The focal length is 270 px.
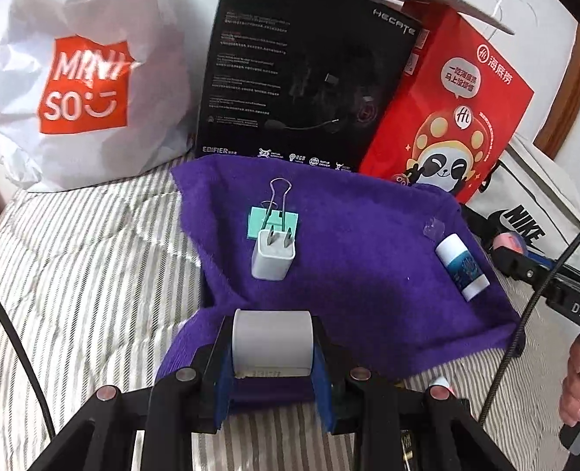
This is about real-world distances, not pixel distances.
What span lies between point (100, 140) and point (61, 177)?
7.0cm

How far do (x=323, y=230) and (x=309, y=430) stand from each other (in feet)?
0.582

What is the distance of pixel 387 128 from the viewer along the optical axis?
11.39 inches

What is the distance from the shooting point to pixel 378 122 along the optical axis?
0.290m

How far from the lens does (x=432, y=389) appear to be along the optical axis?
6.3 centimetres

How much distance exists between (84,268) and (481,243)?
53.2 centimetres

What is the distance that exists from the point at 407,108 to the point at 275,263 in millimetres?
238

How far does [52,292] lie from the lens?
13.9 centimetres

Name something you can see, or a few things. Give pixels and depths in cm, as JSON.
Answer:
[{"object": "white paper roll", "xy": [271, 338], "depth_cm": 9.4}]

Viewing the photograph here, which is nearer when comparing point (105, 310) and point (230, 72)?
point (105, 310)

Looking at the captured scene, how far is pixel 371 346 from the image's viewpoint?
0.186 m

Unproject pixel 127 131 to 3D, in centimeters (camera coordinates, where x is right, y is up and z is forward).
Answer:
(-13.7, 9.3, 18.6)

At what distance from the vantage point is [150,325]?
0.154 metres

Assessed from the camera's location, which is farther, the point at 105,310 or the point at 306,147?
the point at 306,147

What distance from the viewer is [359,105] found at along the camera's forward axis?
27.2 cm

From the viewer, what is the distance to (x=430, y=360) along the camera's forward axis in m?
0.188

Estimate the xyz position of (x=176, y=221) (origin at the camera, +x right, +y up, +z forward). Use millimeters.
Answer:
(-101, 14, 223)

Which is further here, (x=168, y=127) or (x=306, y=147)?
(x=306, y=147)
